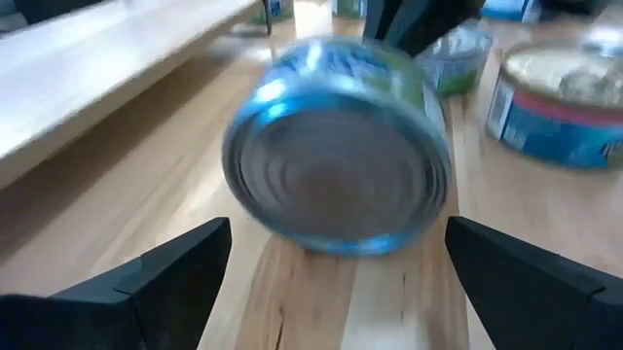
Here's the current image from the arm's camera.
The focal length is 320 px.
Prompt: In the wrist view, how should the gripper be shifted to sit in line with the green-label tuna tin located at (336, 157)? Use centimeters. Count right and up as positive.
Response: [-0.3, +2.6]

